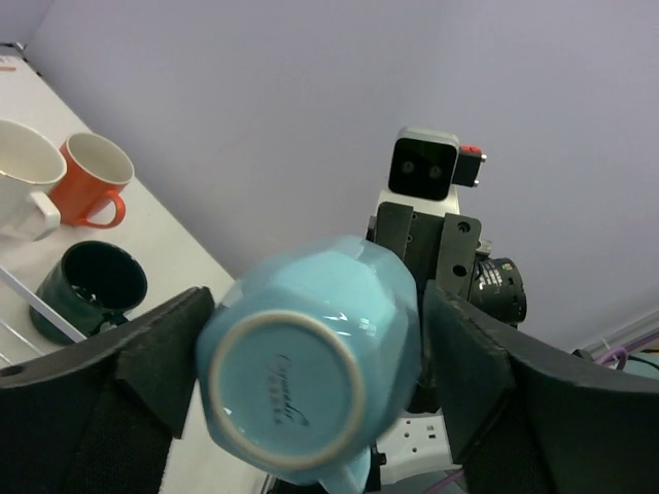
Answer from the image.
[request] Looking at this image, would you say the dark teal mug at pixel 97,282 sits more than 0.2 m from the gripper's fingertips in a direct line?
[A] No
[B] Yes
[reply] B
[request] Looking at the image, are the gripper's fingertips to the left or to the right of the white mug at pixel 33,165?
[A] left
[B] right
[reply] B
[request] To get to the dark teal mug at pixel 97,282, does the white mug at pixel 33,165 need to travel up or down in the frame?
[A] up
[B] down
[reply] B
